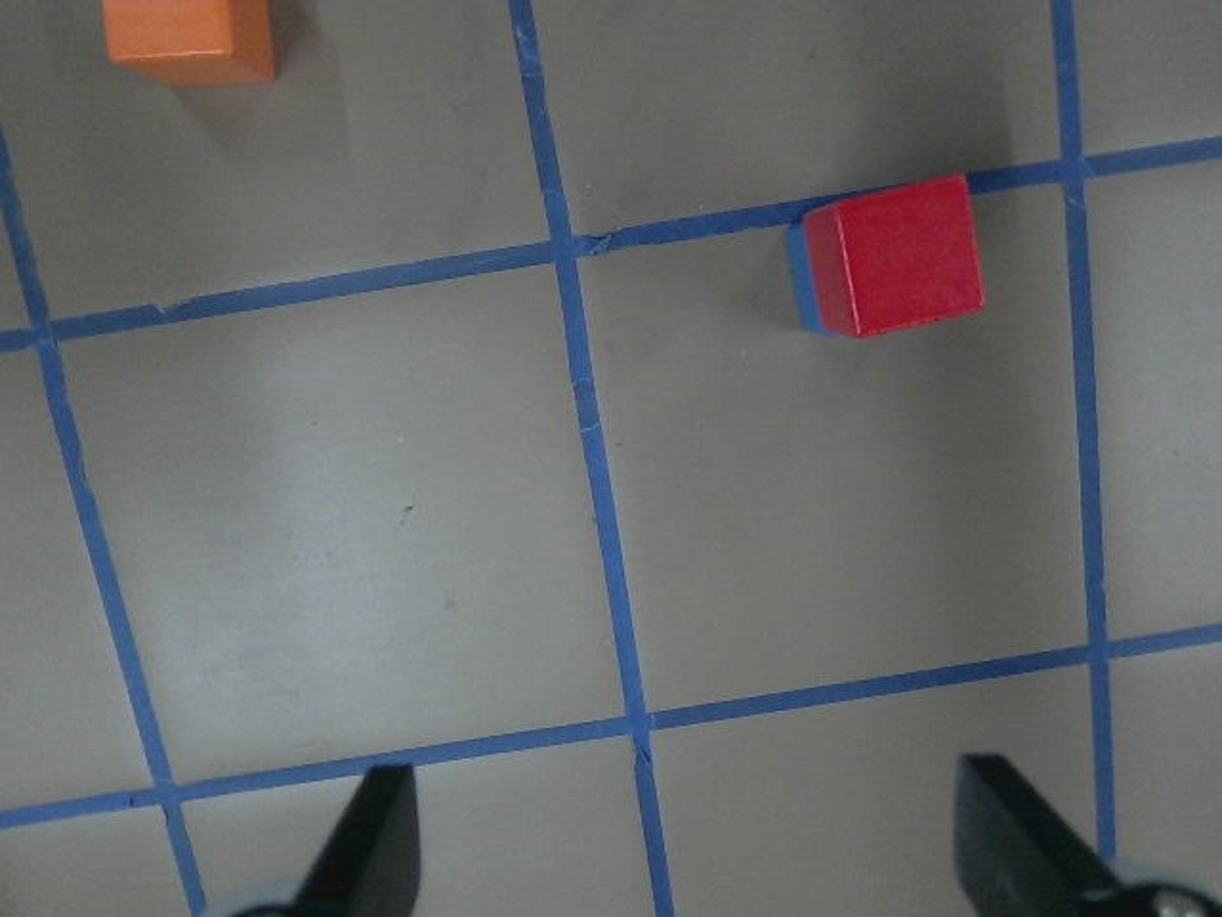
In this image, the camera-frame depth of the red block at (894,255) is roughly 12.8 inches.
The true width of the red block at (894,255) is 2.0 inches.
